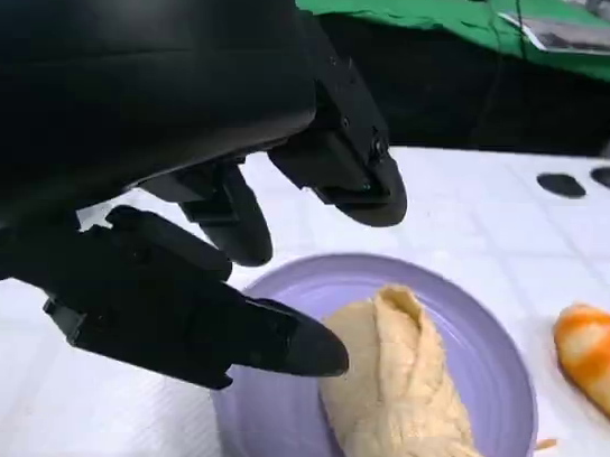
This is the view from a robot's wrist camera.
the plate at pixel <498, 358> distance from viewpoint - 29.2 cm
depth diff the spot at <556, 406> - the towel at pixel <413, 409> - 8.9 cm
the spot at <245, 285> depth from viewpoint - 35.4 cm
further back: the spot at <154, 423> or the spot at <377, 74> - the spot at <377, 74>
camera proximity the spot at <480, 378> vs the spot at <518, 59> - the spot at <480, 378>
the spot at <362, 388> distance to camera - 21.7 cm
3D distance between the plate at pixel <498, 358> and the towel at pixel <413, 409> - 13.1 cm
